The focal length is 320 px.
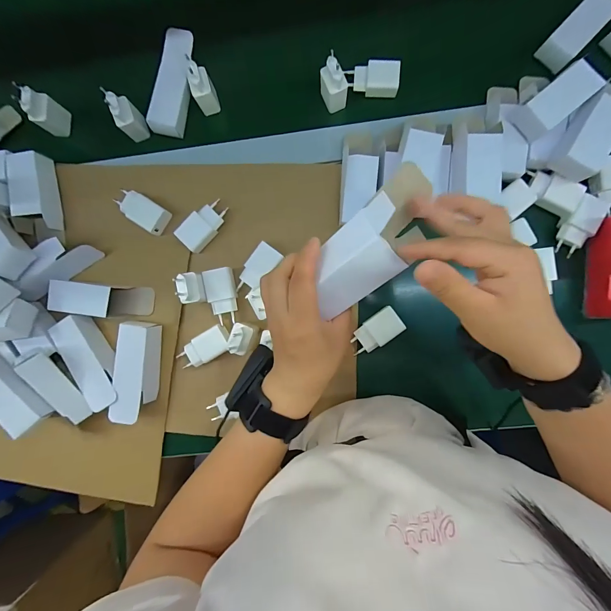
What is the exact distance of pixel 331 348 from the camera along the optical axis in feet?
0.856

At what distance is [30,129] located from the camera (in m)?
0.495

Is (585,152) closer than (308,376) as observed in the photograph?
No

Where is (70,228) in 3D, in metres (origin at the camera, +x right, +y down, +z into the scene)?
(-0.355, -0.117, 0.482)

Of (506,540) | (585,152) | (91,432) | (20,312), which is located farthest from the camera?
(91,432)

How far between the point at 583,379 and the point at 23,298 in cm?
59.3

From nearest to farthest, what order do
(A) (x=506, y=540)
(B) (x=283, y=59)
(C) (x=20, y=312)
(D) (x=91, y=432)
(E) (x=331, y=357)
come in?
1. (A) (x=506, y=540)
2. (E) (x=331, y=357)
3. (C) (x=20, y=312)
4. (D) (x=91, y=432)
5. (B) (x=283, y=59)

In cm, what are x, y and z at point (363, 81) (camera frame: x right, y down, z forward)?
(8.1, -31.5, 44.9)

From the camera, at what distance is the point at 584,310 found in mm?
435

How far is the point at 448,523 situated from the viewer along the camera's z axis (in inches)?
6.97

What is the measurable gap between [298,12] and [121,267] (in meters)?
0.653

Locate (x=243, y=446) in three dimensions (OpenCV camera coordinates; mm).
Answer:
(-57, 129, 292)

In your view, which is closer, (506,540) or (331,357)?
(506,540)

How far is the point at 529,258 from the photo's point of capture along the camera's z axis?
0.196 m

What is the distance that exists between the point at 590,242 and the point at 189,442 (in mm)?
631

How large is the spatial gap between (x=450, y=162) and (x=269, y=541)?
45.5cm

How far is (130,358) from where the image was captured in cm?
43.3

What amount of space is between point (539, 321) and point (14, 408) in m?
0.576

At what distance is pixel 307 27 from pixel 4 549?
1769 mm

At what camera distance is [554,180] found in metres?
0.418

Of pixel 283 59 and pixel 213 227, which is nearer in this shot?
pixel 213 227

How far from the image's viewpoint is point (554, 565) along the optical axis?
14.4cm
